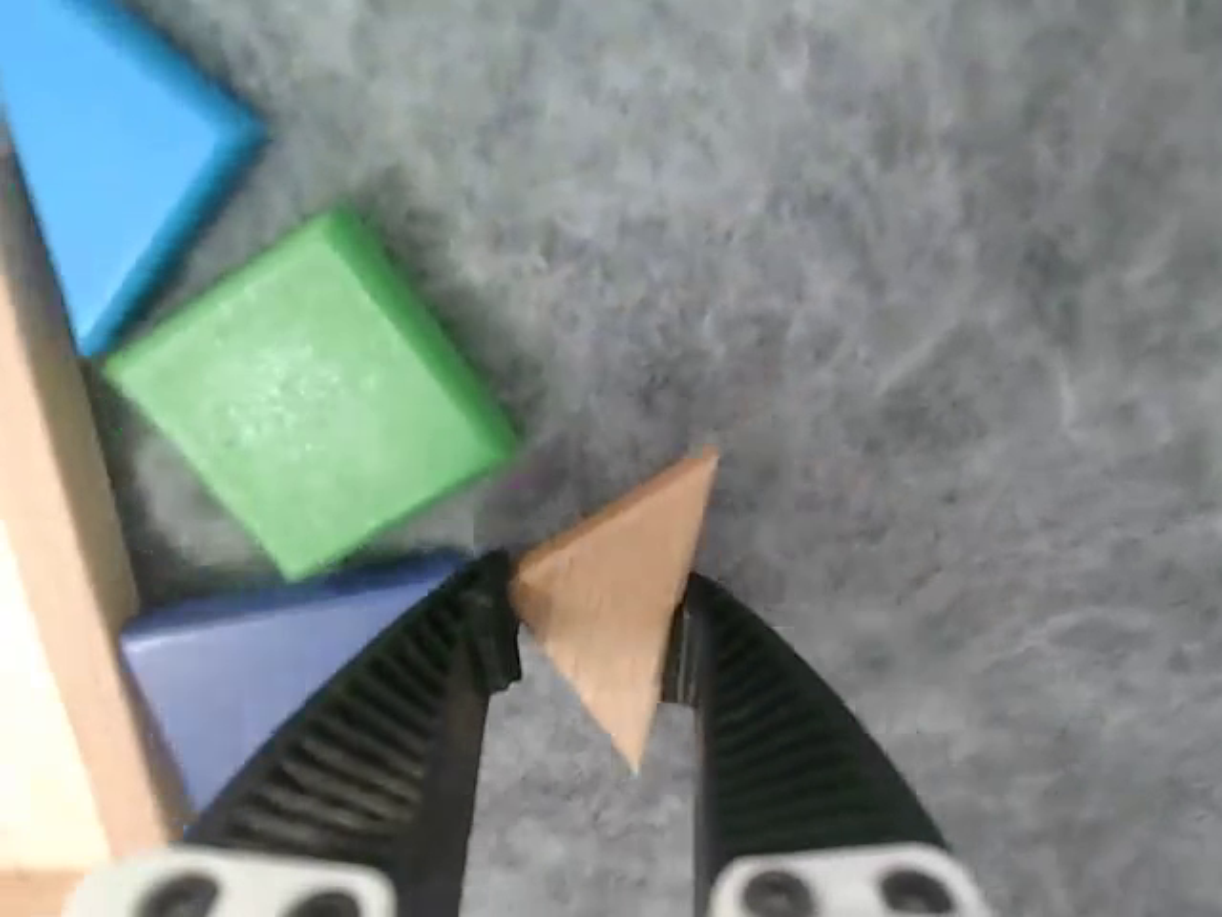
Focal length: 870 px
[request] How much jaw opening does the green square require?
[reply] 3.6 cm.
[request] How far does the green square seen at (312, 390) sit from the light blue triangle seen at (134, 144)?
[reply] 3.3 cm.
